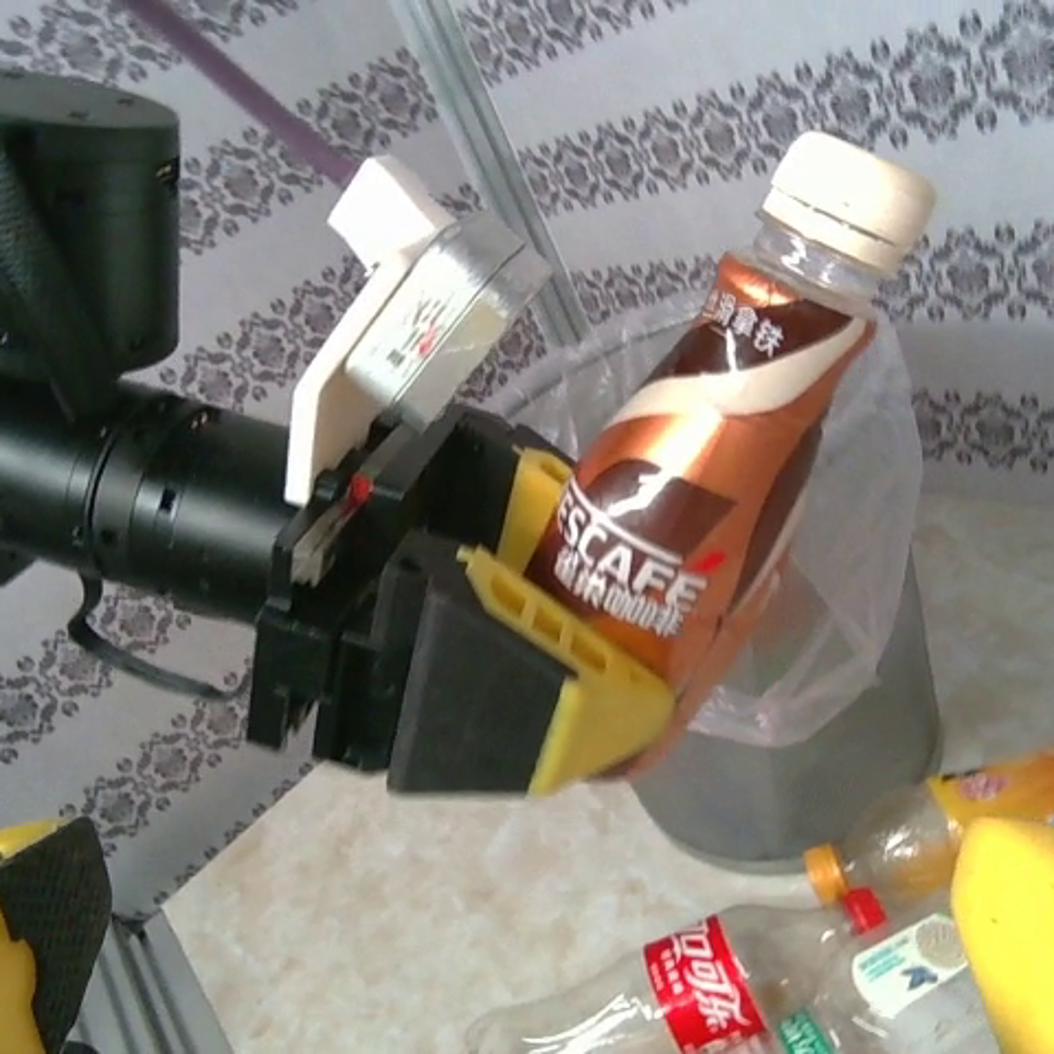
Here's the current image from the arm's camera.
Input: When shrinking the frame from the right edge only, which survives the crop longest, the white cap @ (835, 192) or the Nescafe bottle @ (668, 532)?
Output: The Nescafe bottle
Input: If this photo were mirrored by mistake, on which side of the Nescafe bottle @ (668, 532) would the white cap @ (835, 192) appear, right or left?
Output: Left
Input: If the picture were flipped upside down, would the white cap @ (835, 192) be below the Nescafe bottle @ (668, 532)?
Output: Yes
